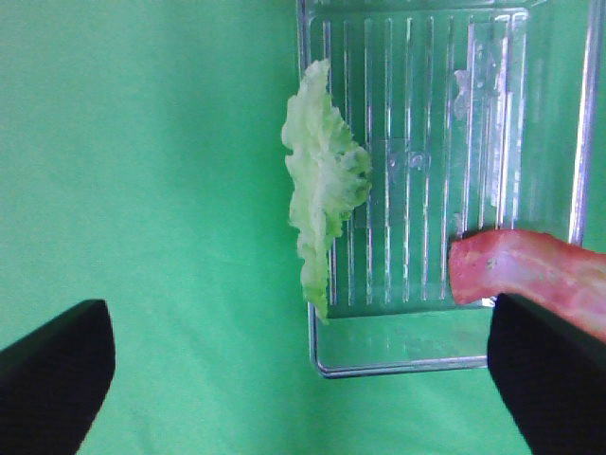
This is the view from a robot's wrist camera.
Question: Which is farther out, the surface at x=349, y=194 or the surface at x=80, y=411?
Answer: The surface at x=349, y=194.

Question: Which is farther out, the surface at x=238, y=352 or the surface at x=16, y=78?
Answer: The surface at x=238, y=352.

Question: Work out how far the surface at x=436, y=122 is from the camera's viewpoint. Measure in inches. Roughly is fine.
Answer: Approximately 10 inches.

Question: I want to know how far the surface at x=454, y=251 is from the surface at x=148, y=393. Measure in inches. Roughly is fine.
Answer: Approximately 8 inches.

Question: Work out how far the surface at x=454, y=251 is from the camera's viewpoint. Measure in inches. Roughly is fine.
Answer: Approximately 11 inches.

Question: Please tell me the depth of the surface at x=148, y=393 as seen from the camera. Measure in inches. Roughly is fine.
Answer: Approximately 11 inches.

